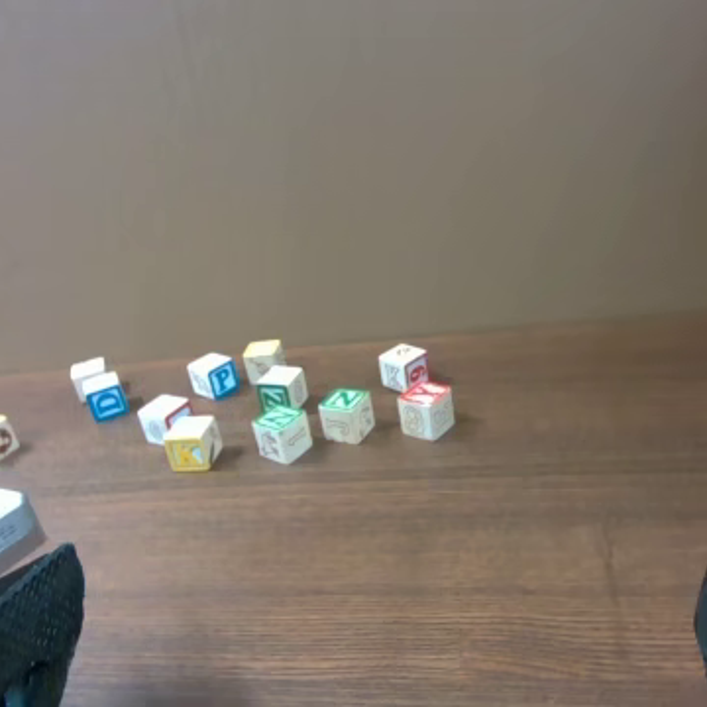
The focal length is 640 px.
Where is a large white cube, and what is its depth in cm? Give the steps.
Location: (281, 429)
Edges: (282, 407), (282, 462)
Size in pixels = 462 - 407 = 55 px
Actual size: about 4.0 cm
Depth = focal length * actual size / size in pixels = 640 * 4.0 / 55 = 46.5 cm
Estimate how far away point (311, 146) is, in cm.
57.6
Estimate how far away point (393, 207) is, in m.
0.593
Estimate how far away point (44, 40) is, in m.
0.556
